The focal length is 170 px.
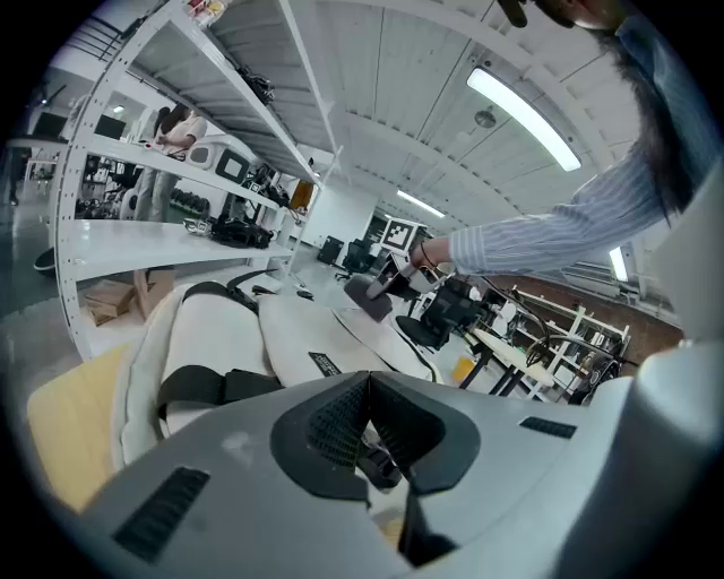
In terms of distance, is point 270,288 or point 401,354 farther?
point 270,288

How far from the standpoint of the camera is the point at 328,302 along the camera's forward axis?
9.115 feet

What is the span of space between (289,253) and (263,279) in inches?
17.97

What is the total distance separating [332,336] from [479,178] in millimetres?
3347

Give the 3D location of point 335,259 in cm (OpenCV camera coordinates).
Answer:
(-91.2, -87.8, 497.6)

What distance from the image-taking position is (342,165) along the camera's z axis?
12.402ft

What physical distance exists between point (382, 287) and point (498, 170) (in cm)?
292.0

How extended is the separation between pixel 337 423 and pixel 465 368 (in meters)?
2.433

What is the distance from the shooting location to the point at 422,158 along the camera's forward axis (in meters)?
2.436

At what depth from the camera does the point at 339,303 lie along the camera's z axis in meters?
2.942

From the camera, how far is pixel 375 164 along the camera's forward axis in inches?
137.02

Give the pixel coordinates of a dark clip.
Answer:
(379, 466)

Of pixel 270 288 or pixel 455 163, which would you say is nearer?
pixel 270 288

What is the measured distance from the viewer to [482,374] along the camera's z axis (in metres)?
2.361

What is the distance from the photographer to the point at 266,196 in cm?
108.9

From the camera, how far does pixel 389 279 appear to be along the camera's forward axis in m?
0.355

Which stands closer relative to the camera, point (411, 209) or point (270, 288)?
point (270, 288)

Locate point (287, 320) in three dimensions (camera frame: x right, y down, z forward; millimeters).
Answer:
(-116, 47, 238)
